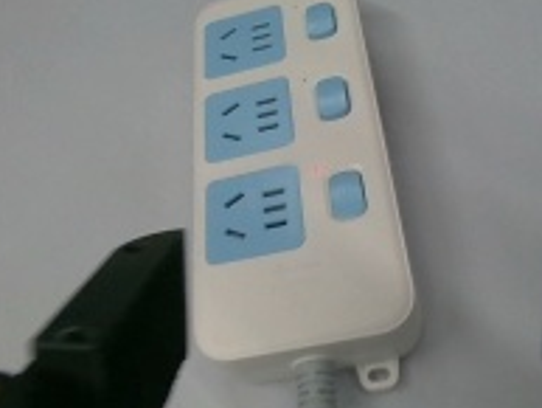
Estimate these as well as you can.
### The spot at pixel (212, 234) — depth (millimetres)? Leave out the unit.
210

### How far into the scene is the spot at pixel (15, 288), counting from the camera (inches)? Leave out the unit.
10.4

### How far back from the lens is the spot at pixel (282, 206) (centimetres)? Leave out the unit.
20.8

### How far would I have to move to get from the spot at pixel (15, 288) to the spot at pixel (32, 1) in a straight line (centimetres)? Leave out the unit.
19.0

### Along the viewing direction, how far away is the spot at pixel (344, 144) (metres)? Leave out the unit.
0.214

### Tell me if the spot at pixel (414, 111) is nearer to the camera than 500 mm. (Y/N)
Y

